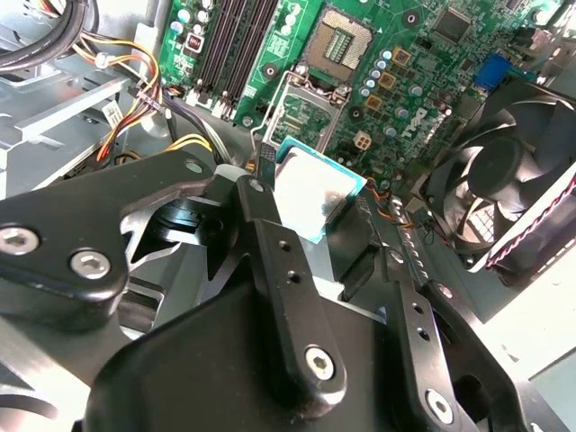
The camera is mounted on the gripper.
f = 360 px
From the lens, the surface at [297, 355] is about 0.062 m away.
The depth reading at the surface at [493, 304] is 0.188 m.
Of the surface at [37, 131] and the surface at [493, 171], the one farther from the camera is the surface at [493, 171].
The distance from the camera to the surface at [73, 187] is 0.079 m.
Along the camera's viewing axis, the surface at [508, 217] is 0.184 m out.
